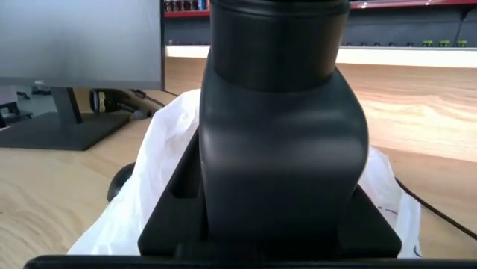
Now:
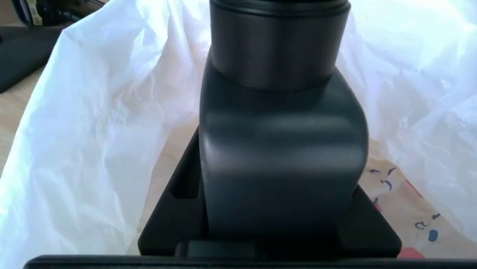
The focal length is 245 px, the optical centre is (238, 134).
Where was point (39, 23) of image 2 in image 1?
[103, 110]
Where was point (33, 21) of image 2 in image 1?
[99, 109]
